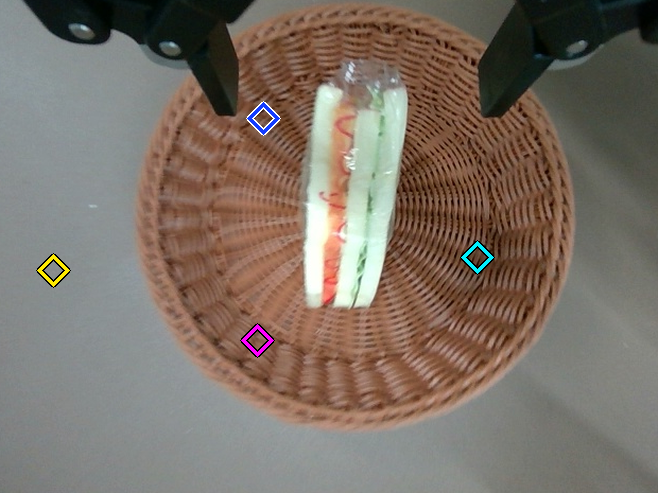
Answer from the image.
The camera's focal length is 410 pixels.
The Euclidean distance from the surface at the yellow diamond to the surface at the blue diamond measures 211 millimetres.
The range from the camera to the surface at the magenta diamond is 295 millimetres.
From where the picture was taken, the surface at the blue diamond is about 326 millimetres away.
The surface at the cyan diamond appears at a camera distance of 316 millimetres.
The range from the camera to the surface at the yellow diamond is 331 millimetres.
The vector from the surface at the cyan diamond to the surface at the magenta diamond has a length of 176 millimetres.
